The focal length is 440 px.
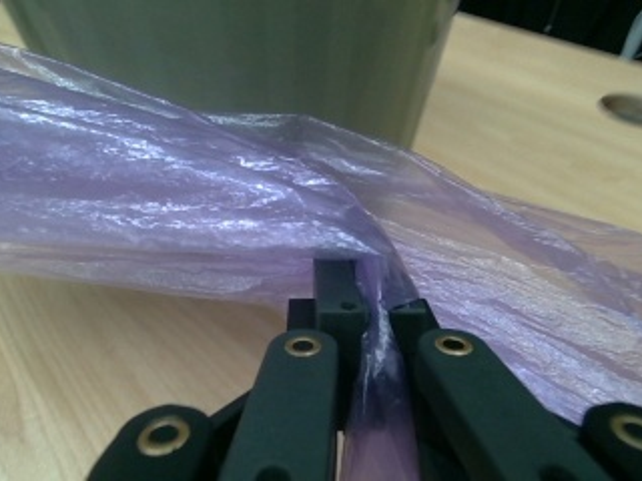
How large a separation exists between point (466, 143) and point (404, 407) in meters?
0.235

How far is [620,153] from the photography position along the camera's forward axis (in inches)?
10.76

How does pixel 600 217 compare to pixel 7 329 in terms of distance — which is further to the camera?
pixel 600 217

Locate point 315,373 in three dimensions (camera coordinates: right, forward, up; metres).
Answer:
(-0.001, 0.063, -0.019)

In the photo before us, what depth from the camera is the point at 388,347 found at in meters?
0.080

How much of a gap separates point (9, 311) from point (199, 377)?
0.090 m

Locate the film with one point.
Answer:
(191,201)

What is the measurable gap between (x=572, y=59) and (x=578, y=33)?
172.7 cm

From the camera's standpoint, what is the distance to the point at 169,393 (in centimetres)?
15.8

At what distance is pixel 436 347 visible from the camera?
6.9 cm

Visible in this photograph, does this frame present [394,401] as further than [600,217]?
No

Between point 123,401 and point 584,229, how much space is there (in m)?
0.220

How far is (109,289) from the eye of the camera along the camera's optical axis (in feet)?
0.621

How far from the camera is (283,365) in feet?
0.211

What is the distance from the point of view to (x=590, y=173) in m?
0.258

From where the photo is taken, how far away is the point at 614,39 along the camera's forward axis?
1.688 meters

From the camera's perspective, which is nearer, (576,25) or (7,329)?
(7,329)

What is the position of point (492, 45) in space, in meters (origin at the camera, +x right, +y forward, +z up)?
(0.153, 0.390, 0.175)

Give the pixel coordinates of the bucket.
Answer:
[231, 51]
